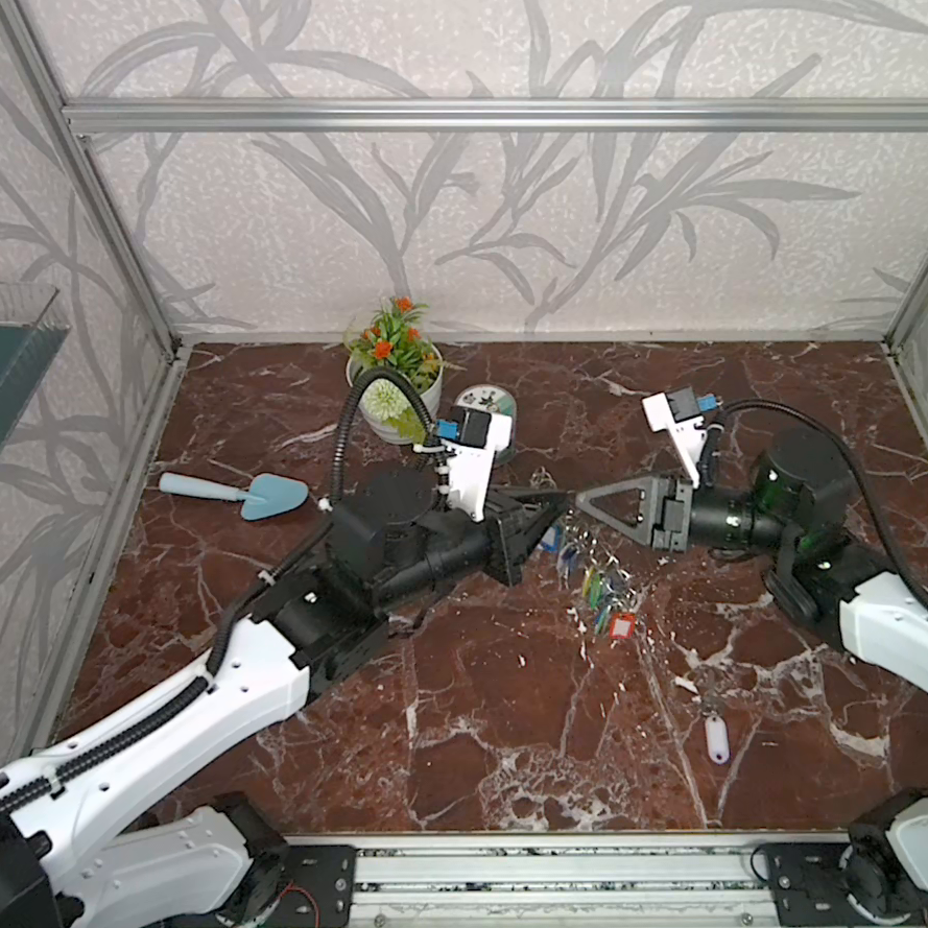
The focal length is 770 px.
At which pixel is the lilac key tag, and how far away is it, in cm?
(717, 737), 84.9 cm
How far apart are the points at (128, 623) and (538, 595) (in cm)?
50.1
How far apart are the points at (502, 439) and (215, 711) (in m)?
0.295
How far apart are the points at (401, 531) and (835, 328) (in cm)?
99.0
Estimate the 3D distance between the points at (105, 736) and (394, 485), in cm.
23.5
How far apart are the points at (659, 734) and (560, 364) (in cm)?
56.8
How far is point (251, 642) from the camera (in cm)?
53.4
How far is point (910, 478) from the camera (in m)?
1.076
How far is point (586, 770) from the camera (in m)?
0.826
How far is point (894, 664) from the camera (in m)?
0.572
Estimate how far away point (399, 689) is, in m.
0.883
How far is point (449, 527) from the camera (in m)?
0.573
